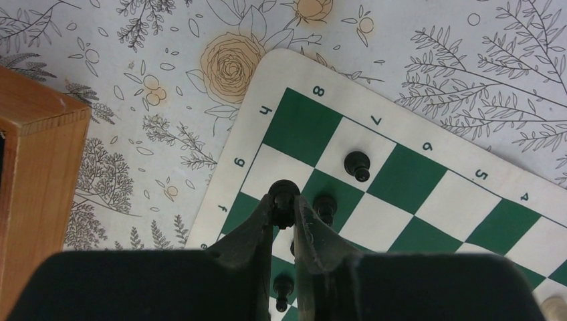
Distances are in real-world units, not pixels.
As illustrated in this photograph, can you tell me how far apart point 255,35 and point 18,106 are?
0.128m

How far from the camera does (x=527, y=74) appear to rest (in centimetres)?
15.7

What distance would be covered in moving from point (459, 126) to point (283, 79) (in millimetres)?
107

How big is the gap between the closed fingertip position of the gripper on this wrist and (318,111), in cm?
5.7

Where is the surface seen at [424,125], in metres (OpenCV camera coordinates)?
(0.081, -0.023, 0.169)

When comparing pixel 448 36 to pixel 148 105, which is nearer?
pixel 448 36

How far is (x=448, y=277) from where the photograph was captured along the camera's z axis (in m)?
0.031

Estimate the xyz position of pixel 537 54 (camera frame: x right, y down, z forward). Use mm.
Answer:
(134, -59, 153)

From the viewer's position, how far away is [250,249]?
0.078m

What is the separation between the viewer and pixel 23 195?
0.158 metres

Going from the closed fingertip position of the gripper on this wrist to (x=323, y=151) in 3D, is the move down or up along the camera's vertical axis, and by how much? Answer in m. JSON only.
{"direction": "up", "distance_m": 0.026}

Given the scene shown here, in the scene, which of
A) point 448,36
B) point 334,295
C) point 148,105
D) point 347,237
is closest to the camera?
point 334,295

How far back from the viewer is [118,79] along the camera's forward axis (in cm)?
17.3

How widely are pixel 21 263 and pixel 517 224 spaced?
32.3 cm

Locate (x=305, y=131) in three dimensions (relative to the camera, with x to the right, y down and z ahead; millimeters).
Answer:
(12, -20, 176)

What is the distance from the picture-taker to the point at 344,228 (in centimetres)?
19.8

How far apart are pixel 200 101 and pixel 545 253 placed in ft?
0.817

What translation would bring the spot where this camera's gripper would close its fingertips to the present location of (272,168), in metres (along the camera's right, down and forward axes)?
(-0.008, -0.015, 0.036)

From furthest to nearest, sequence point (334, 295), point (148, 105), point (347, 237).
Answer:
point (347, 237)
point (148, 105)
point (334, 295)

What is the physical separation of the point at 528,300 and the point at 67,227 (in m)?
0.267

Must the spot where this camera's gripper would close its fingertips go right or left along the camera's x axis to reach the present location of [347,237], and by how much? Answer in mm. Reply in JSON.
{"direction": "right", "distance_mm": 43}

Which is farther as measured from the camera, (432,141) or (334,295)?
(432,141)

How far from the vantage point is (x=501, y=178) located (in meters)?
0.176

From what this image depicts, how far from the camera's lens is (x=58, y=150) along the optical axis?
16.8 centimetres

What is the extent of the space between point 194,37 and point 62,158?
0.359 ft

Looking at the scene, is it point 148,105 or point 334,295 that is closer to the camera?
point 334,295

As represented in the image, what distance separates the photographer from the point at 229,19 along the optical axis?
6.18 inches
